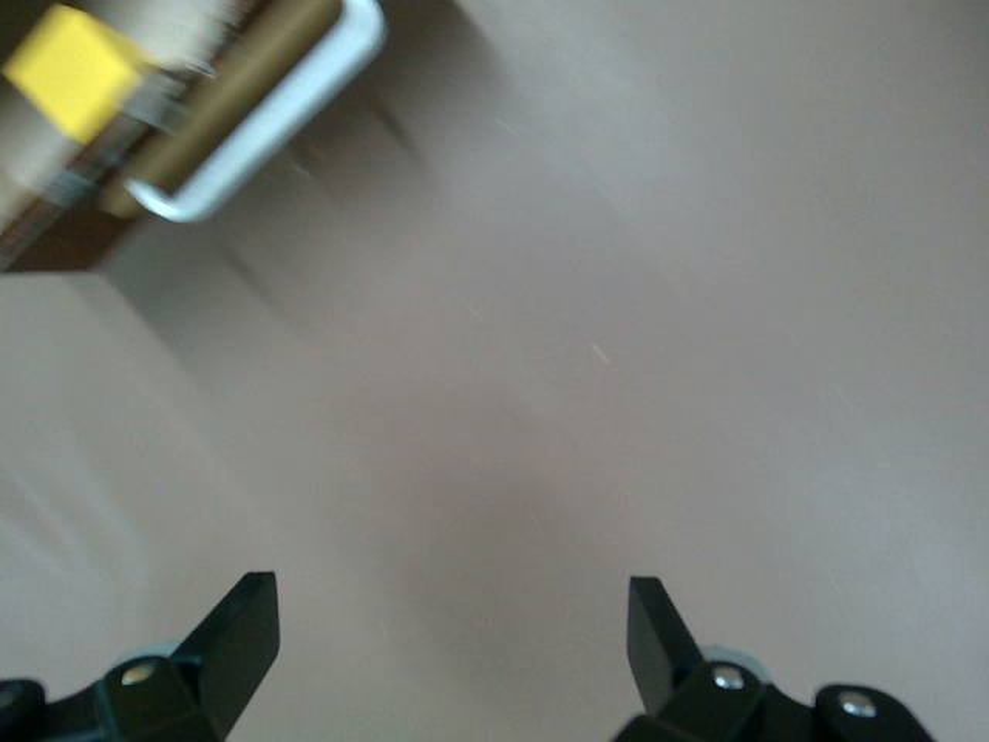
In the wrist image, what vertical offset does the white handle at column 351, row 42 have from the end effector's pointing axis? 0.223 metres up in the tool frame.
Figure out whether the yellow block at column 78, row 68 lies left or right of the hand. Left, no doubt.
Horizontally speaking, is the white handle at column 351, row 42 right of the tool tip? (Y/N) N
How far should I advance the hand so its fingertips are level with the yellow block at column 78, row 68? 0.167 metres ahead.
